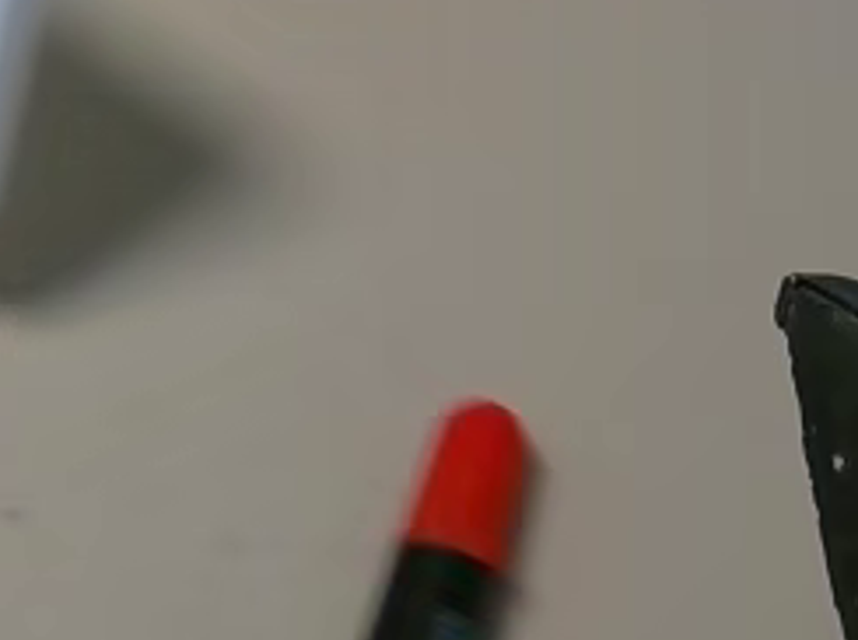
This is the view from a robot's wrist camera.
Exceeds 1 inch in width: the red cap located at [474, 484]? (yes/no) no
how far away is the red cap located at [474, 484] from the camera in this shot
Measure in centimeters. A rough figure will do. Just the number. 22
